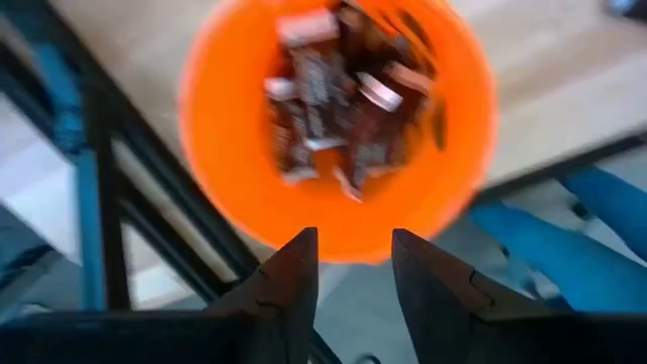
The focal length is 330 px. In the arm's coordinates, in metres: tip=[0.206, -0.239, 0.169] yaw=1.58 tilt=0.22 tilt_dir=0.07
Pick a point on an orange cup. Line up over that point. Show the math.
Orange cup: at (217, 120)
Where the gripper would land: (341, 125)
Offset right in the picture ≈ -0.065 m
Offset up in the picture ≈ 0.014 m
Picture right, in the arm's axes = (cos(yaw), sin(yaw)) = (cos(1.58), sin(1.58)) = (-0.009, 1.000)
Picture up, in the arm's axes = (-sin(yaw), cos(yaw)) = (-1.000, -0.009)
Move = offset right × picture right + offset up × picture up = -0.065 × (-0.009, 1.000) + 0.014 × (-1.000, -0.009) = (-0.013, -0.065) m
Goal = tip + move = (0.206, -0.239) + (-0.013, -0.065) = (0.193, -0.304) m
Distance to move = √((-0.013)² + (-0.065)²) = 0.066 m
Already lined up (within 0.02 m)? 0.066 ≥ 0.02, so no
